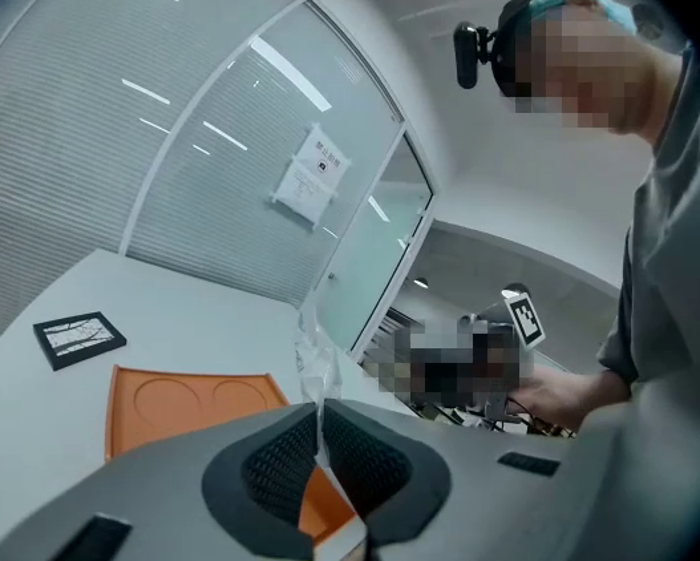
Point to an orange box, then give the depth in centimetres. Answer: x=175, y=406, 15.7 centimetres
